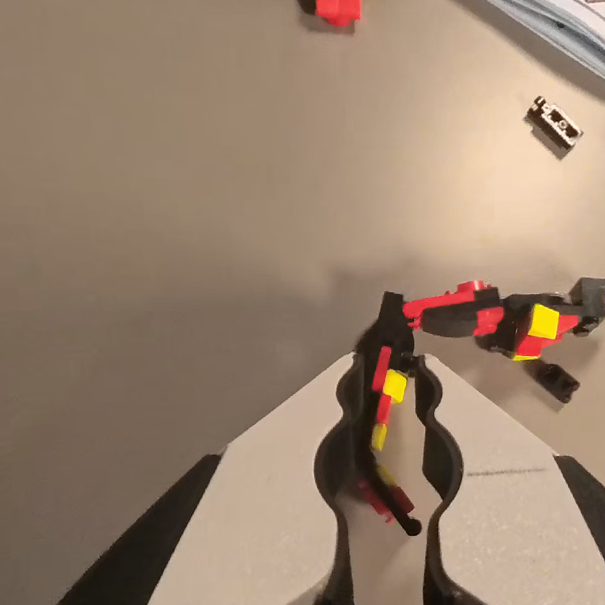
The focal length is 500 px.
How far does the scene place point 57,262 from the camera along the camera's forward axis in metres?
0.180

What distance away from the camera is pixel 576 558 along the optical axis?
0.202 feet

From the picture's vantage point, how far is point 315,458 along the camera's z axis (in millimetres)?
92

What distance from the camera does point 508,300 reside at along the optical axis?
0.485 ft

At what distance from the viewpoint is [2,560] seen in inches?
5.87

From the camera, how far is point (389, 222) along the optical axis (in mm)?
182

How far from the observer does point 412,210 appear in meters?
0.183
